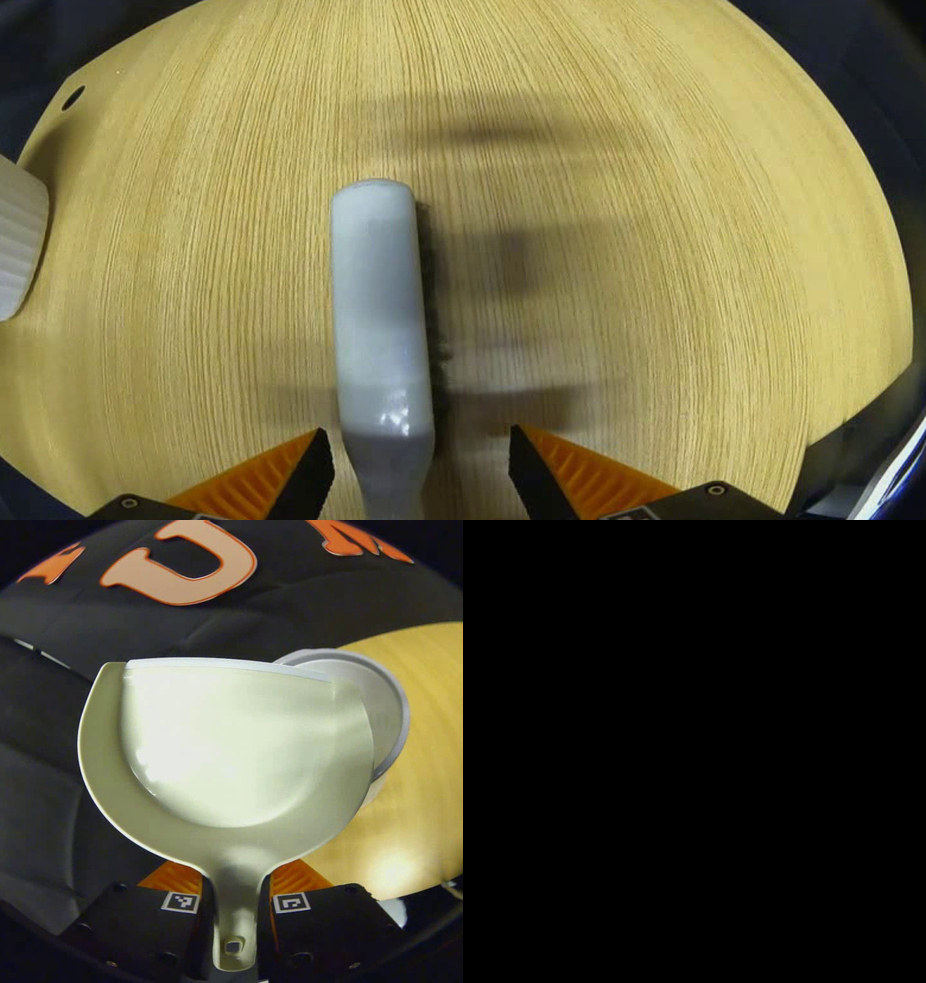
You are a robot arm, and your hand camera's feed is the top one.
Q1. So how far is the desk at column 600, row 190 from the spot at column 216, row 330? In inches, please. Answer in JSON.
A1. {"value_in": 9.6}

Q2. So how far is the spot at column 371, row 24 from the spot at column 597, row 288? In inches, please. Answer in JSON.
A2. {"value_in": 11.5}

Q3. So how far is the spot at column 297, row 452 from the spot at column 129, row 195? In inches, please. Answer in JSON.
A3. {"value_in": 10.9}

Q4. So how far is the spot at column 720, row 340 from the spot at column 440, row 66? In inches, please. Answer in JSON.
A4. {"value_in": 10.7}

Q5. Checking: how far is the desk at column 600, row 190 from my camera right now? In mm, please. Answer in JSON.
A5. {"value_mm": 208}

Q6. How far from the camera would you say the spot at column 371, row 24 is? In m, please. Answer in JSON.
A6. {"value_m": 0.260}

